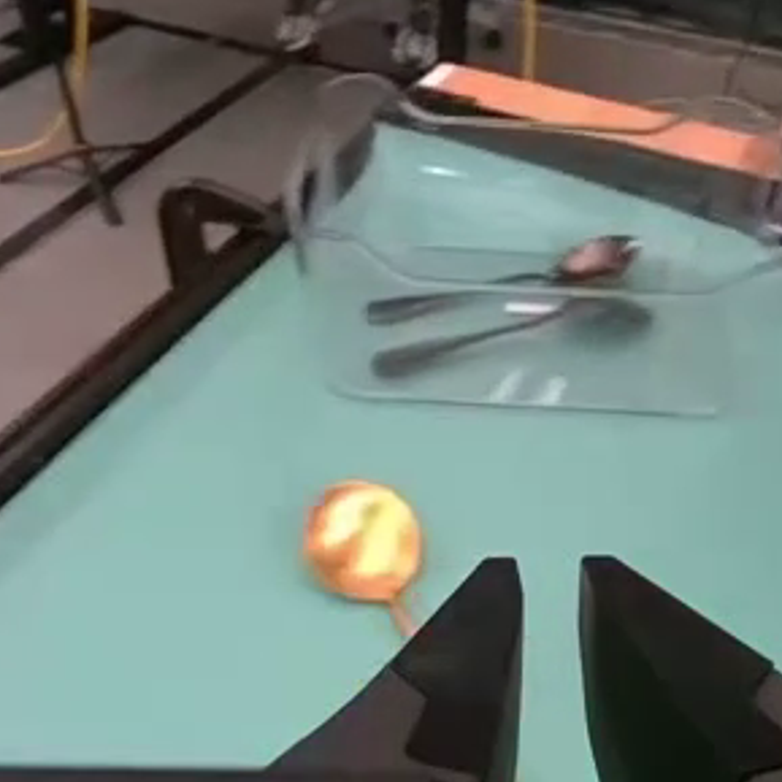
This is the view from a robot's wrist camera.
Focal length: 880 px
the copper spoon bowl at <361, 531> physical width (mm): 51
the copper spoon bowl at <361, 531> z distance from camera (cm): 37.9
